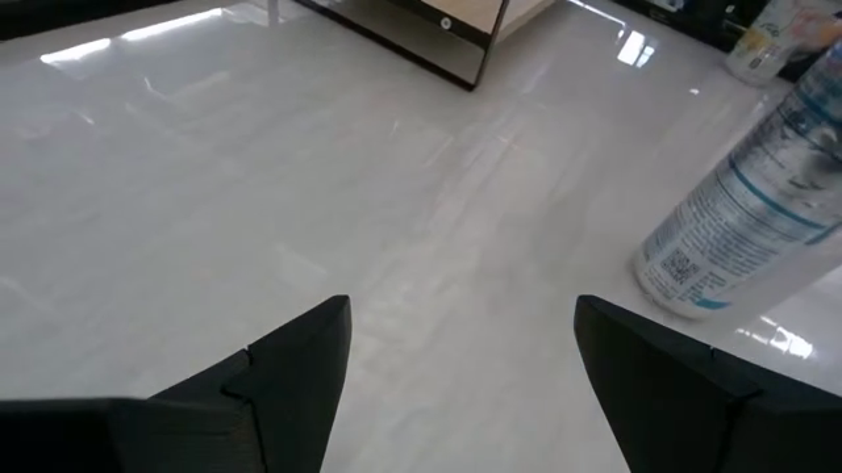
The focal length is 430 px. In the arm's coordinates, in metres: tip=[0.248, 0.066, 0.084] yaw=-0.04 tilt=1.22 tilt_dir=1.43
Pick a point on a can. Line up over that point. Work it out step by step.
Can: pixel (761, 209)
Spot straight below the gripper: (401, 435)
Gap right in the image ~ 0.126 m
Gap up in the image ~ 0.069 m
Image right, in the arm's axes = (cos(yaw), sin(yaw)) = (cos(-0.04), sin(-0.04)) = (0.999, -0.040)
Image up, in the arm's axes = (-sin(yaw), cos(yaw)) = (0.040, 0.999)
Move = gap right * image right + gap up * image up = 0.126 * (0.999, -0.040) + 0.069 * (0.040, 0.999) = (0.129, 0.064) m
Goal = tip + move = (0.248, 0.066) + (0.129, 0.064) = (0.377, 0.130) m
Length of the move = sqrt(0.129**2 + 0.064**2) = 0.144 m
Lined up already (within 0.02 m)? 0.144 >= 0.02, so no
